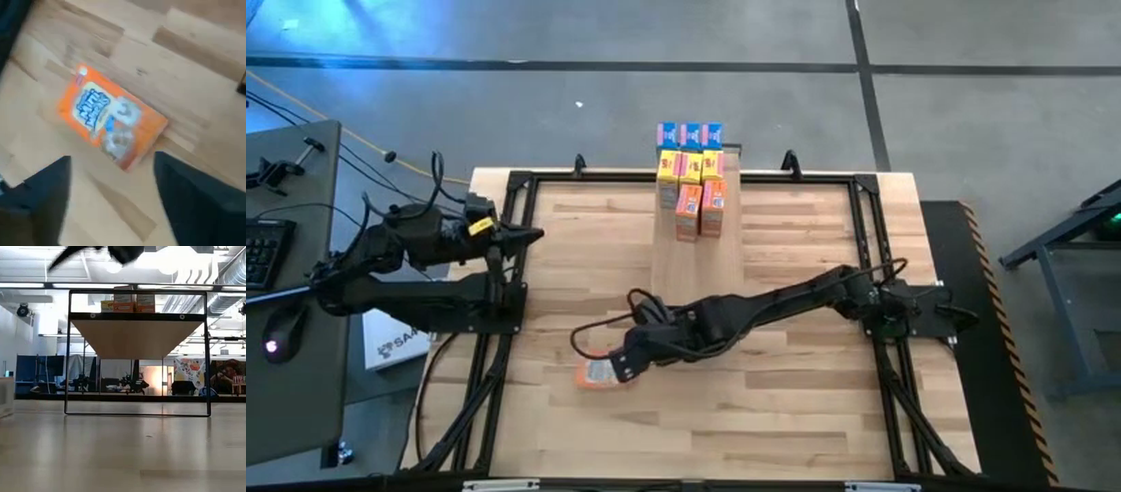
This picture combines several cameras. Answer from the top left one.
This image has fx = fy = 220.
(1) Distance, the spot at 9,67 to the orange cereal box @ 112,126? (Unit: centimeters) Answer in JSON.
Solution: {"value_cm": 22.6}
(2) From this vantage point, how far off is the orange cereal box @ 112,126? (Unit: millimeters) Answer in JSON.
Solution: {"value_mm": 297}
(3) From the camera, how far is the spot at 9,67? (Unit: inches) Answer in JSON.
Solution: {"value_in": 14.6}
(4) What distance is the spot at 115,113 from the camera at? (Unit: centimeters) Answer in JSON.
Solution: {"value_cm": 29.6}
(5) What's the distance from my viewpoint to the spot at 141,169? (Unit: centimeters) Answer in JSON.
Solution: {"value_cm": 28.1}
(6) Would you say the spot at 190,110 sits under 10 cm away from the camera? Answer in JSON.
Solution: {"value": false}
